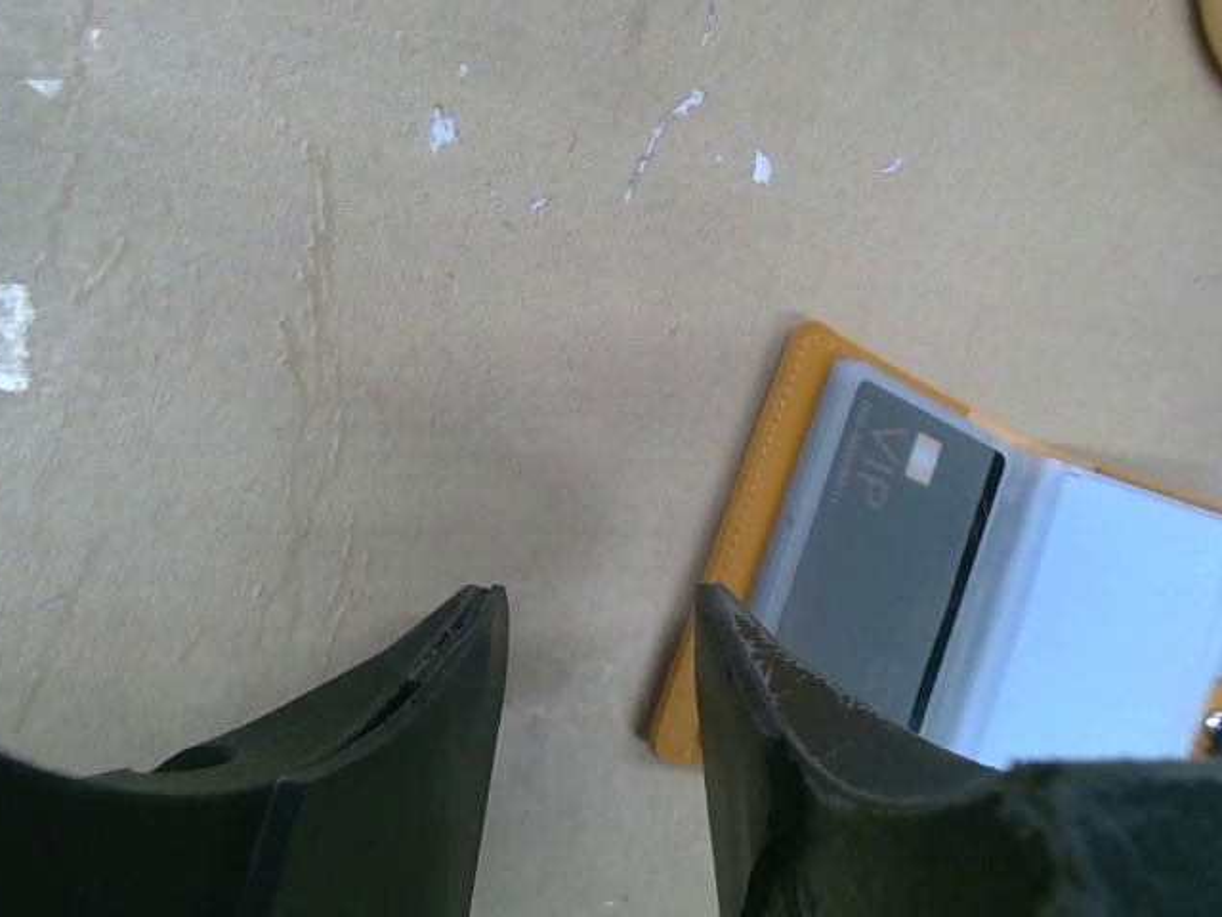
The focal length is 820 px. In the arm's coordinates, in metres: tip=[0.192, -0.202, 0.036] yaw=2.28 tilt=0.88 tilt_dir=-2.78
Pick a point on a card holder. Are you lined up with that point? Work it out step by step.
Card holder: at (768, 501)
Going straight down, the gripper lands at: (554, 582)
Gap right in the image ≈ 0.047 m
Gap up in the image ≈ 0.016 m
Image right, in the arm's axes = (cos(yaw), sin(yaw)) = (cos(2.28), sin(2.28)) = (-0.651, 0.759)
Image up, in the arm's axes = (-sin(yaw), cos(yaw)) = (-0.759, -0.651)
Move = gap right · image right + gap up · image up = 0.047 · (-0.651, 0.759) + 0.016 · (-0.759, -0.651) = (-0.043, 0.025) m
Goal = tip + move = (0.192, -0.202) + (-0.043, 0.025) = (0.149, -0.177) m
Length of the move = √((-0.043)² + 0.025²) = 0.050 m
Lined up (within 0.02 m)? 0.050 ≥ 0.02, so no
